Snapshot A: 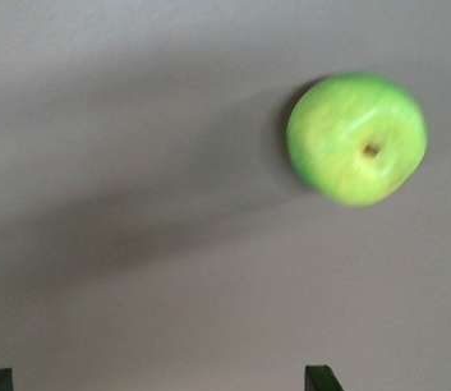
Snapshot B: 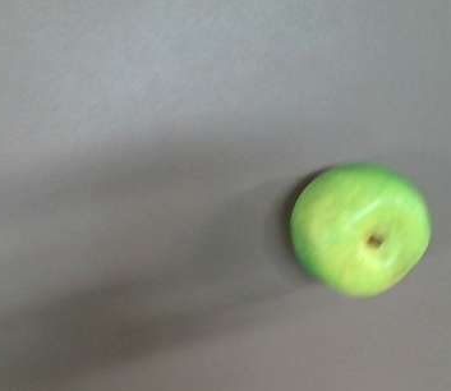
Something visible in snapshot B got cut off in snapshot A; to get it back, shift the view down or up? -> Up
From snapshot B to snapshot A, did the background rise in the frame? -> Yes
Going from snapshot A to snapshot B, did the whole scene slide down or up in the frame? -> Down
